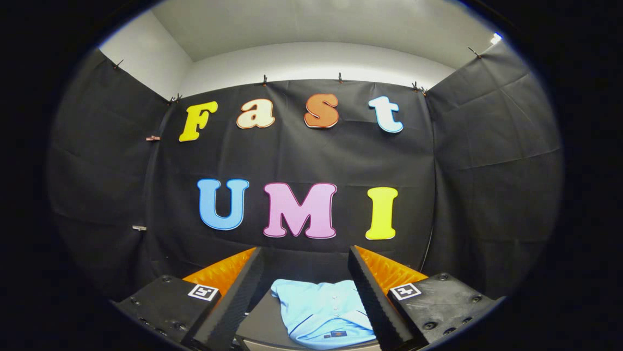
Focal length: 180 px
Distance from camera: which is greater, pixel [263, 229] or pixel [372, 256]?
Of the pair pixel [263, 229] and pixel [372, 256], the one farther out is pixel [263, 229].
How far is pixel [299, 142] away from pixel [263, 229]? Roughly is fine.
distance from pixel [299, 142] to pixel [263, 229] is roughly 22 inches
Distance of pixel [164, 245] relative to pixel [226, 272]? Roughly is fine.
The 3D distance between pixel [226, 272] and pixel [164, 245] comes to 49 inches.
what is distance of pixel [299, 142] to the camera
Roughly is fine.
The camera sees pixel [299, 142] at a depth of 37 inches.
